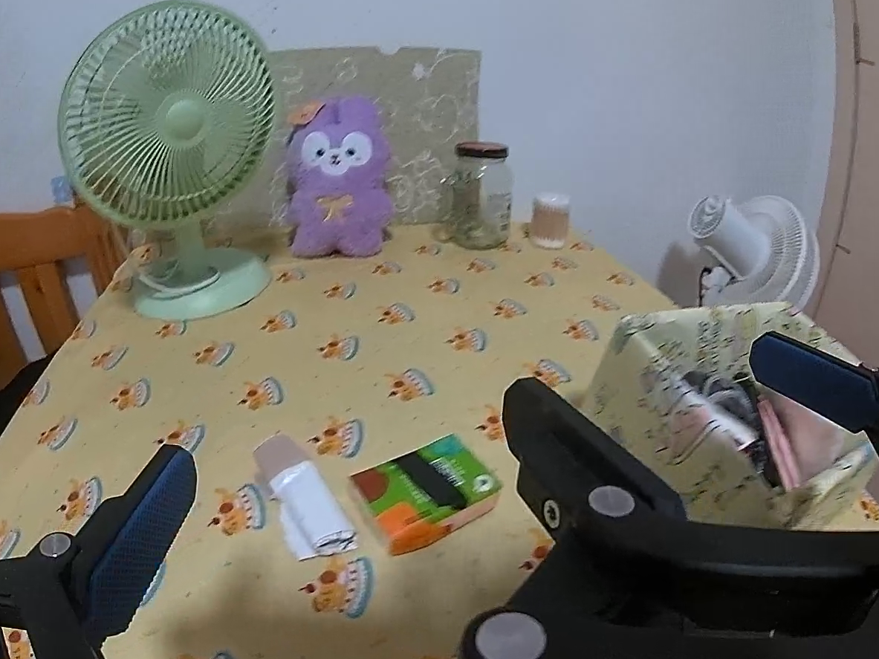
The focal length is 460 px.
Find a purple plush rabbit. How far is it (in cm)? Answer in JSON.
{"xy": [341, 209], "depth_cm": 56.2}
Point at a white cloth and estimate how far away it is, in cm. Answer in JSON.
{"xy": [316, 527], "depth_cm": 22.5}
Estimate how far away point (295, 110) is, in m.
0.594
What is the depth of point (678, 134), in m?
0.675
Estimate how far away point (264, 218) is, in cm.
66.8
